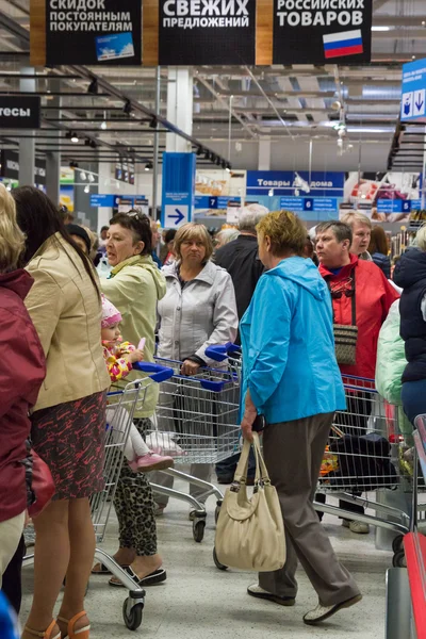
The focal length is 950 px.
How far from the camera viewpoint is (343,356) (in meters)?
5.22

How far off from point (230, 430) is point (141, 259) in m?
0.98

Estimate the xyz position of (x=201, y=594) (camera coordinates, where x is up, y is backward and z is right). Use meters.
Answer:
(-1.26, -4.36, -0.05)

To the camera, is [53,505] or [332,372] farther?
[332,372]

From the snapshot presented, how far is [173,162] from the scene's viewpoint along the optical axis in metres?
17.8

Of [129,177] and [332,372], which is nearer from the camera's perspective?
[332,372]

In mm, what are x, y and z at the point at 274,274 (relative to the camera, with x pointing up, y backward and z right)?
(188, -3971, 255)

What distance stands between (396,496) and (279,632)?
3.83ft

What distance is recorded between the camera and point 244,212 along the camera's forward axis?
21.9ft

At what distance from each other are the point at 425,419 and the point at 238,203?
2913 cm

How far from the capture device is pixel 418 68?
10.9m

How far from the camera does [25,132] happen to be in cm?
1928

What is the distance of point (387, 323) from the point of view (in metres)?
4.76

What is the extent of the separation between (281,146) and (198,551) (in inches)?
1251

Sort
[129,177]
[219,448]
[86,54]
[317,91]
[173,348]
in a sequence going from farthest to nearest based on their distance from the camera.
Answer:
[129,177], [317,91], [86,54], [173,348], [219,448]

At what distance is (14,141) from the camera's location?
869 inches

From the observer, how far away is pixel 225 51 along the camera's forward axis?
315 inches

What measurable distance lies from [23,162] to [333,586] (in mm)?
14372

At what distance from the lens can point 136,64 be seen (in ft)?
27.3

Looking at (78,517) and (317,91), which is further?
(317,91)

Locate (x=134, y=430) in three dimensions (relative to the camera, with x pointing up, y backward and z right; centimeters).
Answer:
(-48, -408, -34)

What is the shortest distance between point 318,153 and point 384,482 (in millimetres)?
31884

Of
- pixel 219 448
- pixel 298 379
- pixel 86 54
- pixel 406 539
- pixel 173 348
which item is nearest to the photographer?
pixel 406 539
